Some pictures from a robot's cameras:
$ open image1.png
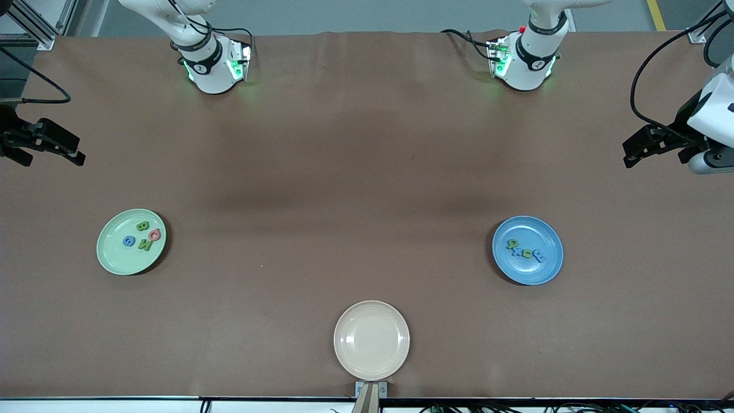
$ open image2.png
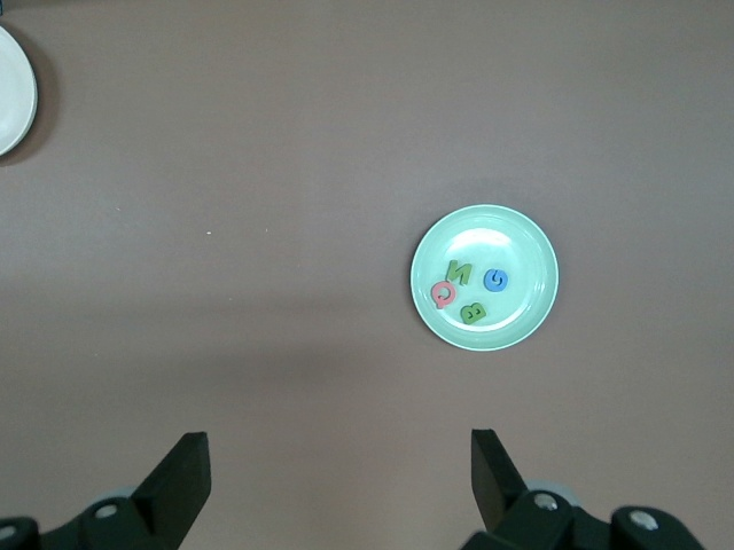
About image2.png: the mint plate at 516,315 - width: 20.0 cm
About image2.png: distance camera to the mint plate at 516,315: 61.6 cm
